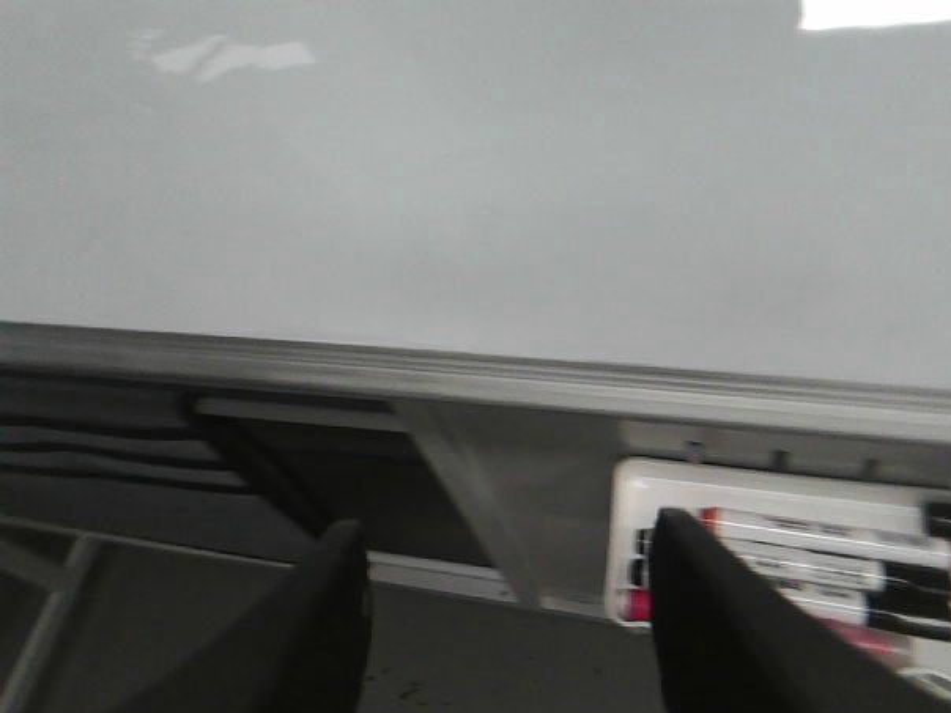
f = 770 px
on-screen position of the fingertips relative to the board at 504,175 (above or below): Below.
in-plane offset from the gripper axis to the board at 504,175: Left by 0 centimetres; up by 4 centimetres.
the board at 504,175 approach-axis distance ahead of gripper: 16 centimetres.
